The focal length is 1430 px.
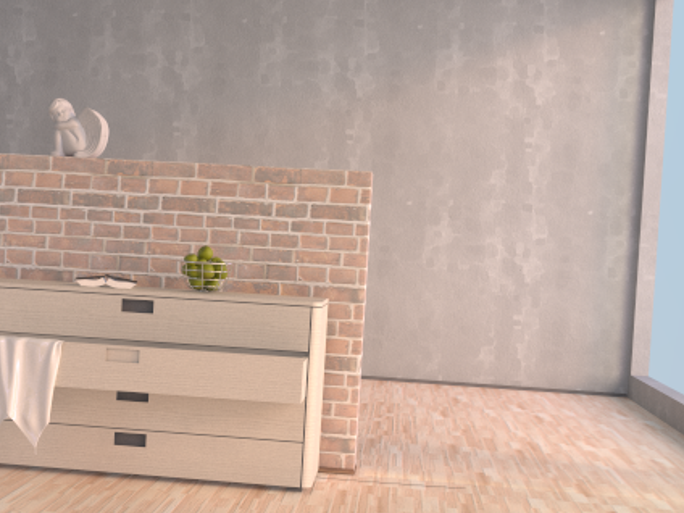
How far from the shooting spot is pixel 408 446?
5.84 metres

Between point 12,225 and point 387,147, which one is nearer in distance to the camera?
point 12,225

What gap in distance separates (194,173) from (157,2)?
3926mm

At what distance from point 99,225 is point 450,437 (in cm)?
196

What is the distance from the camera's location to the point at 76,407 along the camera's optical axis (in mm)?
4582

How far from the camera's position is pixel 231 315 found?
4556mm

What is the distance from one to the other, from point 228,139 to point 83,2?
124 centimetres

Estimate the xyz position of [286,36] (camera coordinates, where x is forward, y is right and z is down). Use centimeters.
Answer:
(866, -34, -133)

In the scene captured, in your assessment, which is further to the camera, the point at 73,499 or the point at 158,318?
the point at 158,318

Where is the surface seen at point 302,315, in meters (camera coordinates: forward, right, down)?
(4.55, -0.13, 0.19)

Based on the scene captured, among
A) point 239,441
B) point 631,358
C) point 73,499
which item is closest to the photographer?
point 73,499

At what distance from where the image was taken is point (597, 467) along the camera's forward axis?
5620 mm

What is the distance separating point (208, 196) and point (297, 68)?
3.76 m

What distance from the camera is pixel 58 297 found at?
4.58m

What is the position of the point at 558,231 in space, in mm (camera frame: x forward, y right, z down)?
(8601, 1266, -145)

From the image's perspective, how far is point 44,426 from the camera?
14.3 feet

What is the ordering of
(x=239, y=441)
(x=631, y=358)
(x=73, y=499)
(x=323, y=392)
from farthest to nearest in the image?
(x=631, y=358) > (x=323, y=392) > (x=239, y=441) > (x=73, y=499)

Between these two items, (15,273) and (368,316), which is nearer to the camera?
(15,273)

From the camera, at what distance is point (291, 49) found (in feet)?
28.4

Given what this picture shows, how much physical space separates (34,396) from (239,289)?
93cm

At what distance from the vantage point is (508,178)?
861cm

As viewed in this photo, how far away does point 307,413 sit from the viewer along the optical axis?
4549 millimetres

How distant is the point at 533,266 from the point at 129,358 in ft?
15.1
